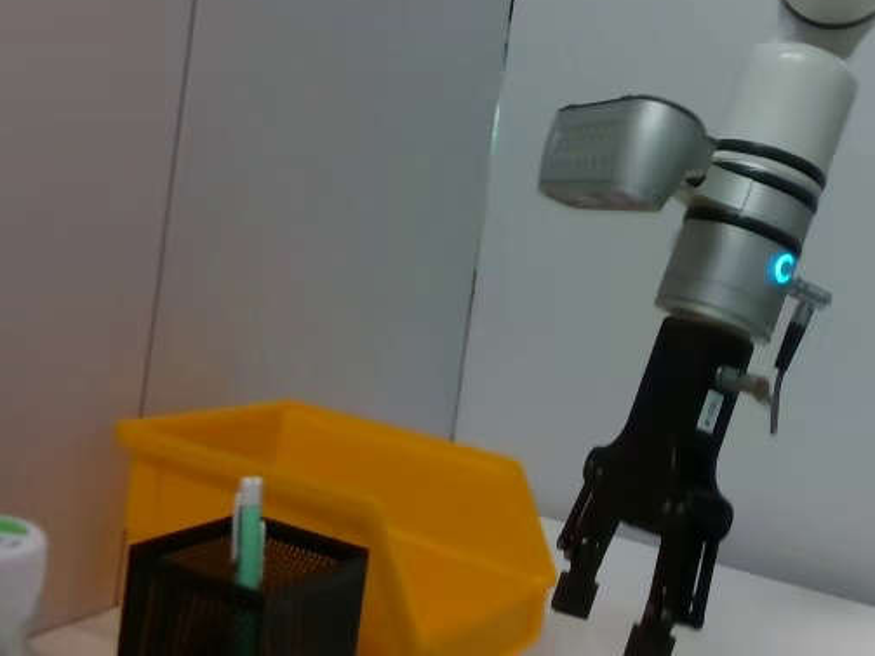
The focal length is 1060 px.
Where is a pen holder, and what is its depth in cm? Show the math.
Position in the image: (185, 608)
Endpoints: (126, 587), (364, 587)
Span in the image = 364 - 126 = 238 px
Actual span ≈ 9.6 cm
Distance = focal length · actual span / span in the image = 1060 · 9.6 / 238 = 42.8 cm
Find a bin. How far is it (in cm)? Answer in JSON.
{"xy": [444, 517], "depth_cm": 63.7}
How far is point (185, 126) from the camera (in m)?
0.630
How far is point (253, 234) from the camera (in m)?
0.699
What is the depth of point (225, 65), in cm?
65.3
